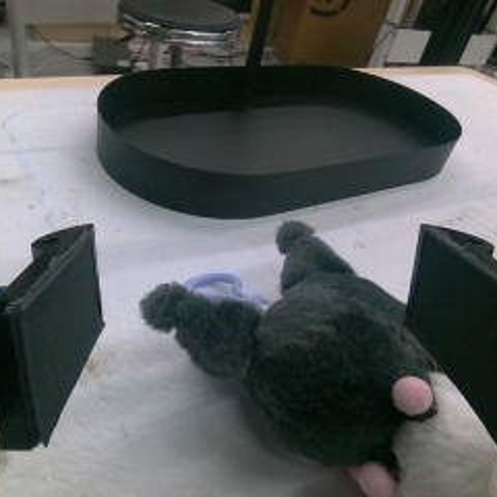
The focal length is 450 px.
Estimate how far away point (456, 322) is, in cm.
8.9
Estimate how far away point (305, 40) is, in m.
2.299
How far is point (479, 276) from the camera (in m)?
0.082
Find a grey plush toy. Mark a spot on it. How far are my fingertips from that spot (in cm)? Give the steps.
Where the fingertips would meet: pixel (253, 278), depth ≈ 11.4 cm
Grey plush toy: pixel (324, 357), depth ≈ 13.3 cm
Forward = object depth - fingertip depth = 13.3 - 11.4 = 1.9 cm
Right of the fingertips ≈ 2.2 cm
Down from the fingertips ≈ 2.5 cm
Straight-line distance = √(forward² + right² + down²) = √(1.9² + 2.2² + 2.5²) = 3.8 cm
